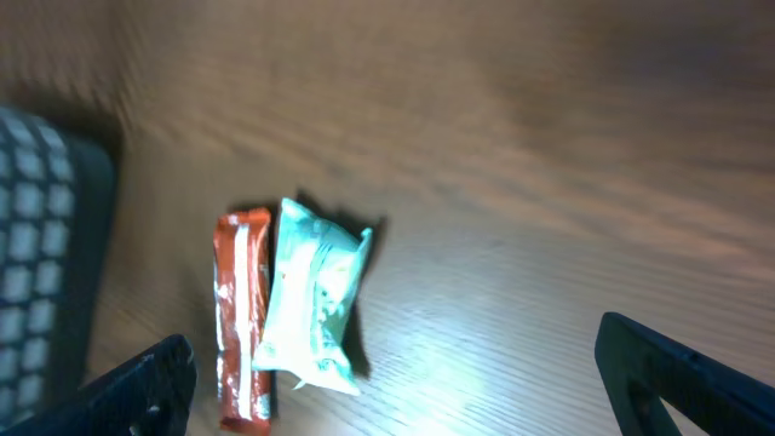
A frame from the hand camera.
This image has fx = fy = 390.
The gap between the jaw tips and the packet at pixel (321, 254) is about 6in.
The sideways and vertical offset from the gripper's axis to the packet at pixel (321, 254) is 2in left and 2in down.
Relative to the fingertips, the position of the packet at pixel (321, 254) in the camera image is higher.
